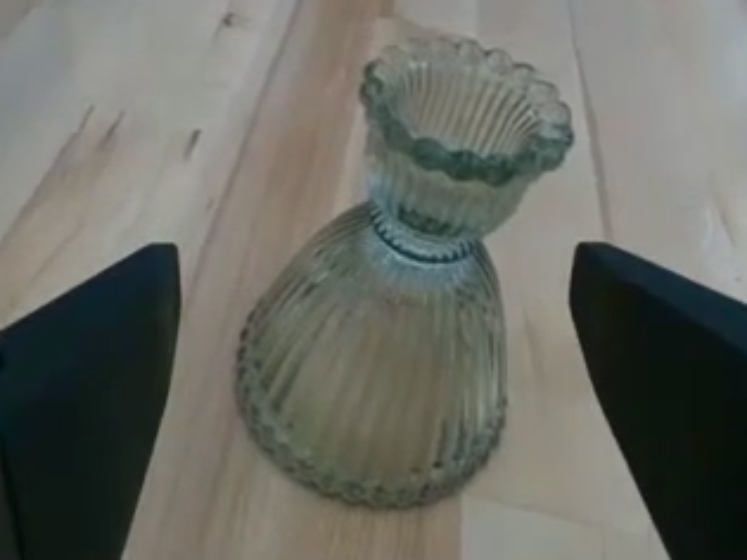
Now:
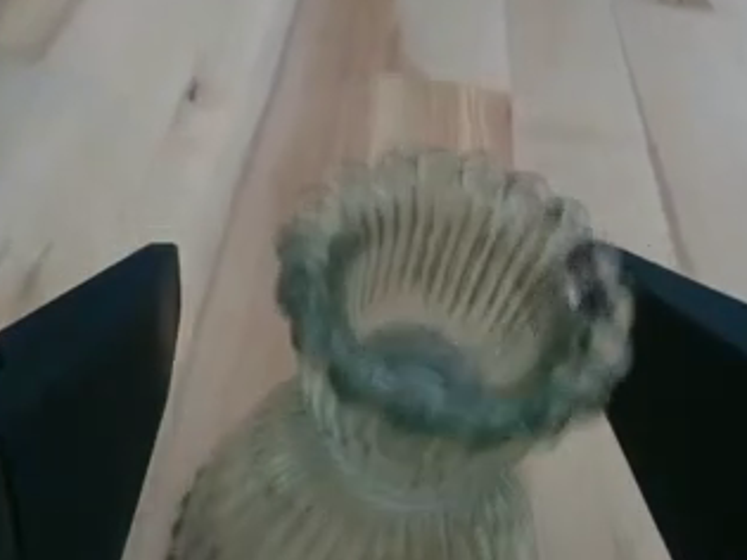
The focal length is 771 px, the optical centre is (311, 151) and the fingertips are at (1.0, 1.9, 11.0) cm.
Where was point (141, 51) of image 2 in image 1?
out of view
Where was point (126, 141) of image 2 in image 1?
[177, 50]
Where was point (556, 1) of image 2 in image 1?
out of view
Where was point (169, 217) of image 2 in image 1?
[211, 103]
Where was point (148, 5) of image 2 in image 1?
out of view
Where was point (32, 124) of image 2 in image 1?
[102, 33]
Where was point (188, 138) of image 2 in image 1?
[225, 51]
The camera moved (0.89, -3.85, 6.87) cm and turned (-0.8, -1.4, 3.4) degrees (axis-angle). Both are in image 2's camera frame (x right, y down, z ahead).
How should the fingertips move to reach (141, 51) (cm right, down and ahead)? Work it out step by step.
Match in image 1: out of view, so can't triangulate
Estimated depth: about 27.0 cm
Right of the camera = (x - centre x) * depth / focal length = (141 - 311) * 27.0 / 771 = -6.0 cm
Down from the camera = (y - centre y) * depth / focal length = (51 - 151) * 27.0 / 771 = -3.5 cm
Offset = (right, down, depth) - fingertips = (-6.0, -3.5, 27.0) - (1.0, 1.9, 11.0) = (-7.0, -5.4, 16.0) cm
Would closing now pinch that exact spot? no
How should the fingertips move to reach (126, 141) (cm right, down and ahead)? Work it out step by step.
Match in image 1: (177, 50)
Lens distortion: small
Without the rotation = (177, 50) rotated by (0.8, 1.4, -3.4) degrees = (190, 47)
Disparity in y = 47 - 141 = -94 px
Pixels from centre = 47 - 151 = -104 px
Depth = (focal length * move down - pixels from centre * move ahead) / disparity = (771 * (-3.85) - (-104) * 6.87) / (-94) = (-2968.35 - (-714.48)) / (-94) = -2253.87 / (-94) = 24.0 cm
Right of the camera = (x - centre x) * depth / focal length = (126 - 311) * 24.0 / 771 = -5.8 cm
Down from the camera = (y - centre y) * depth / focal length = (141 - 151) * 24.0 / 771 = -0.3 cm
Offset = (right, down, depth) - fingertips = (-5.8, -0.3, 24.0) - (1.0, 1.9, 11.0) = (-6.8, -2.2, 13.0) cm
Would closing now pinch that exact spot? no
